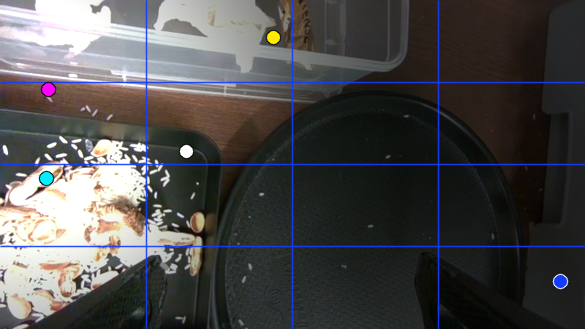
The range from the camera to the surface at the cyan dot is 9.1 in.
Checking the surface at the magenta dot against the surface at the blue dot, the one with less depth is the surface at the magenta dot.
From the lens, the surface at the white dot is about 10.6 in away.
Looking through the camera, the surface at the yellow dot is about 11.2 in away.
